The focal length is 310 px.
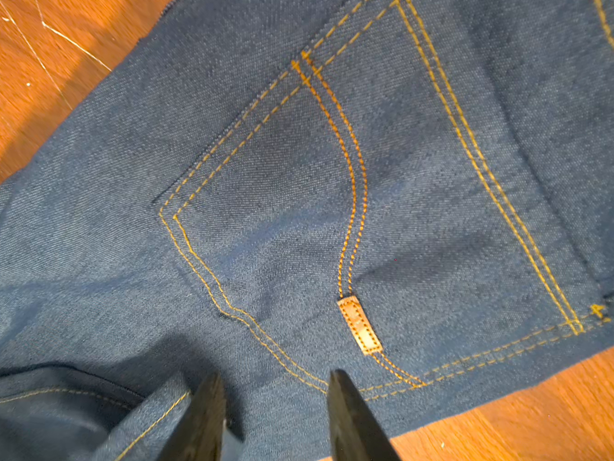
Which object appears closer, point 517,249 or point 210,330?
point 517,249

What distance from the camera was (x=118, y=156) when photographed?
122mm

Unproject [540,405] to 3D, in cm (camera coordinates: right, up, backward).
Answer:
(12.4, -8.8, -18.3)

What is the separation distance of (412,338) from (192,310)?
0.118m

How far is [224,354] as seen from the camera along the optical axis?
0.185 meters

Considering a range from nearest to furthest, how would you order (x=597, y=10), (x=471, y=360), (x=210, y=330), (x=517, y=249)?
(x=597, y=10), (x=517, y=249), (x=471, y=360), (x=210, y=330)

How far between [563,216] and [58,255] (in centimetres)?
21.8

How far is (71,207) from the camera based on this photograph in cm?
13.0

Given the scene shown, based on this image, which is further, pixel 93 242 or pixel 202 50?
pixel 93 242

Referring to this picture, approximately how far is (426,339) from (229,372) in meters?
0.113

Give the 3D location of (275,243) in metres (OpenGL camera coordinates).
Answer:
(-0.016, -0.005, -0.147)

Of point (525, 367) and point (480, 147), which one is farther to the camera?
point (525, 367)

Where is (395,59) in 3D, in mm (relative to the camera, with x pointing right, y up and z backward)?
(30, 56, -108)

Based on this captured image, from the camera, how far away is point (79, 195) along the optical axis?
12.8cm

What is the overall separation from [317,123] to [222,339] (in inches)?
5.11

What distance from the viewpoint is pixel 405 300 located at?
0.474 feet

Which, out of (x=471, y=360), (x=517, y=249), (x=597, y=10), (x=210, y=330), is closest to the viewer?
(x=597, y=10)

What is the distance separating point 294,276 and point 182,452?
0.091 m

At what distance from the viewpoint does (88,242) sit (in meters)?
0.139

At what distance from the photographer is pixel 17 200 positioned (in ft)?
0.415

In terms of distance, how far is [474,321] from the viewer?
144mm

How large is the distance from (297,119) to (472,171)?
0.226ft

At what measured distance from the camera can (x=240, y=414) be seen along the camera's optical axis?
0.196 m
